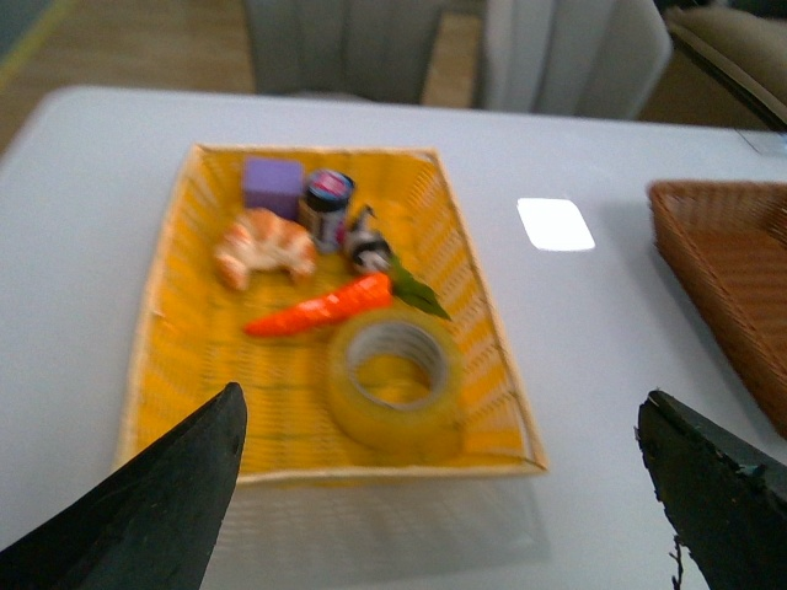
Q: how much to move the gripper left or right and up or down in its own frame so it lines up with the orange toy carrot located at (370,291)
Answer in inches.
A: left by 1.1 inches, then down by 5.9 inches
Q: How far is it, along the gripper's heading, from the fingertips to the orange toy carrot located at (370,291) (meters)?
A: 0.320 meters
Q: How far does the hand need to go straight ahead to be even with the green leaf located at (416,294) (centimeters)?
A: 33.0 centimeters
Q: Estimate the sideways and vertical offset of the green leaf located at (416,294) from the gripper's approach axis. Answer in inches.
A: right by 0.5 inches, then down by 6.2 inches
